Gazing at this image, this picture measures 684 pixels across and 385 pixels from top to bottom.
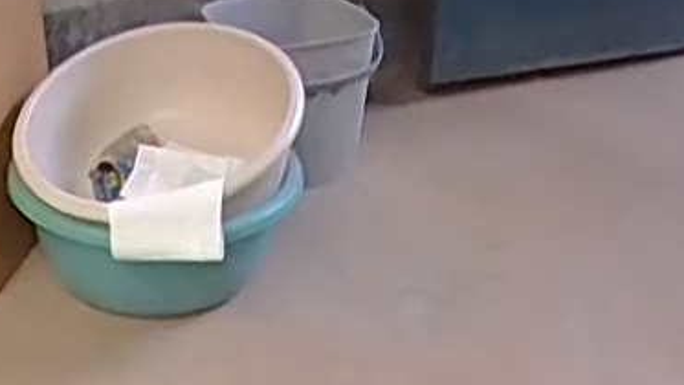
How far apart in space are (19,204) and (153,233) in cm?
18.2

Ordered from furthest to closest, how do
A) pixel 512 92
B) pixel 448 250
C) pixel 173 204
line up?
1. pixel 512 92
2. pixel 448 250
3. pixel 173 204

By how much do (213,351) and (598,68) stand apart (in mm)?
951

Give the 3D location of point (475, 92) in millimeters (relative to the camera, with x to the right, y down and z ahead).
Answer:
(223, -167, 1846)

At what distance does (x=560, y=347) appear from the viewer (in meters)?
1.38

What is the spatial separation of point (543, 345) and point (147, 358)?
48.6 cm

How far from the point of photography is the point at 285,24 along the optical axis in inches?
61.89

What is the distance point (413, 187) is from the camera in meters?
1.63

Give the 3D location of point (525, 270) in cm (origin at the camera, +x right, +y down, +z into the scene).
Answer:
(24.8, 10.5, 150.2)

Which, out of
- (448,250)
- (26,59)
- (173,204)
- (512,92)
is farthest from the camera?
(512,92)

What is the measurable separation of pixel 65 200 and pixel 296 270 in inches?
12.44

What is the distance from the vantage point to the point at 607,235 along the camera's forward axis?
5.299 ft

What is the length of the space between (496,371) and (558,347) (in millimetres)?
88

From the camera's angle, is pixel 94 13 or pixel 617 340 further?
pixel 94 13

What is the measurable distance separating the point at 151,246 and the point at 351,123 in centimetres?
45.3

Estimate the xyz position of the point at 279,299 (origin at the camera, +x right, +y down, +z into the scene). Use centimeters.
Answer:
(-7.7, 13.3, 136.5)

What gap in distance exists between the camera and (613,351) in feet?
4.50

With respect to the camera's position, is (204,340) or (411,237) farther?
(411,237)

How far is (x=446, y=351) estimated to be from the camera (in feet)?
4.50

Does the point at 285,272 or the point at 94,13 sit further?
the point at 94,13

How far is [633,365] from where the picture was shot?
136.3 cm

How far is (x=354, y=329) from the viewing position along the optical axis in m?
1.37

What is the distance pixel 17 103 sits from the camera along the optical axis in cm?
136.8
